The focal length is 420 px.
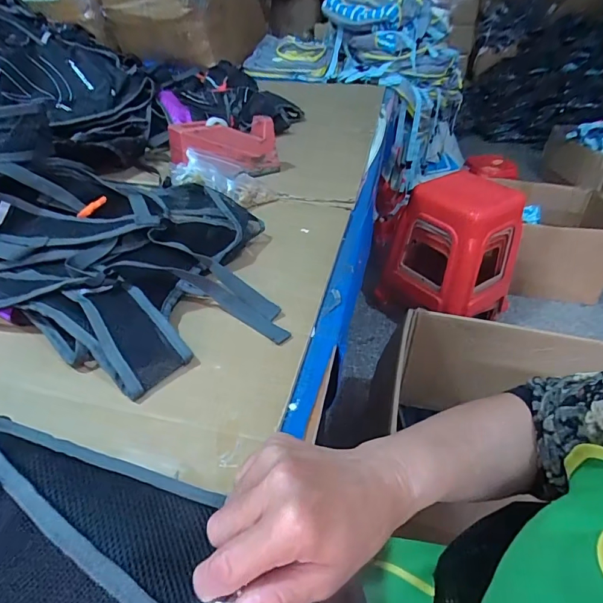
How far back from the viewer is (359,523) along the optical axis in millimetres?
218

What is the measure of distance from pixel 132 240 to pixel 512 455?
1.595 feet

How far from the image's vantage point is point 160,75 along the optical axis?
145.4 centimetres

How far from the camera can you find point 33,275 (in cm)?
50.2

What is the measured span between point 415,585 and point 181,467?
0.943 ft

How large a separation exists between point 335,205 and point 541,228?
4.922 feet

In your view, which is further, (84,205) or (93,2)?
(93,2)

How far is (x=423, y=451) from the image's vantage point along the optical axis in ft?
0.895

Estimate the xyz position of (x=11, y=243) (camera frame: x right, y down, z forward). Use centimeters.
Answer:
(-35.5, -7.1, 52.1)

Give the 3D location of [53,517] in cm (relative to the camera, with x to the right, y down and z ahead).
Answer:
(-14.8, 12.9, 25.4)

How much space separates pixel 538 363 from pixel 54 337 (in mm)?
1183

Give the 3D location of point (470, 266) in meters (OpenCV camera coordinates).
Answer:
(0.599, -0.125, 1.504)

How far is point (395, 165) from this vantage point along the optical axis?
1.858m

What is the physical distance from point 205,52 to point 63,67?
108.3 centimetres

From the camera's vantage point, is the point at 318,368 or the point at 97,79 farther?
the point at 97,79

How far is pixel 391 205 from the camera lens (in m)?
1.911

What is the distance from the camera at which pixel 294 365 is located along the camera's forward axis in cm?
44.5

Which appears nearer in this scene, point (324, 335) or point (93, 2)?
point (324, 335)

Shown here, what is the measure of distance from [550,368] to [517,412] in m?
0.999

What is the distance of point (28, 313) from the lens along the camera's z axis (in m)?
0.459

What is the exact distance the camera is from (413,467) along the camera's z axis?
0.848ft

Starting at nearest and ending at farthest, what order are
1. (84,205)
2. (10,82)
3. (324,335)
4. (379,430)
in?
1. (324,335)
2. (84,205)
3. (10,82)
4. (379,430)

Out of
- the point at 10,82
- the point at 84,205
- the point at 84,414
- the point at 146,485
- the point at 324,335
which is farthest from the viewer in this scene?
the point at 10,82
